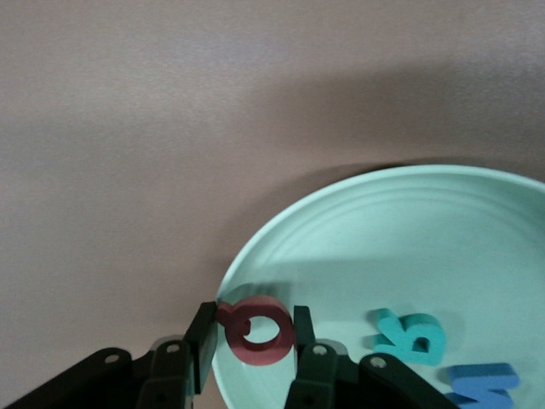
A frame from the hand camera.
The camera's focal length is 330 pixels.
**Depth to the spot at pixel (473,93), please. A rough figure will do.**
Approximately 139 mm

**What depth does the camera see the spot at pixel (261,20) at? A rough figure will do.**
Approximately 141 mm

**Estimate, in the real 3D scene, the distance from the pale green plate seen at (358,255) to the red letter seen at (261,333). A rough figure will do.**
Approximately 69 mm

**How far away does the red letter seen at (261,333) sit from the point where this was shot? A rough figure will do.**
Approximately 181 mm

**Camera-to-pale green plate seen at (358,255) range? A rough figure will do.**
Approximately 165 mm

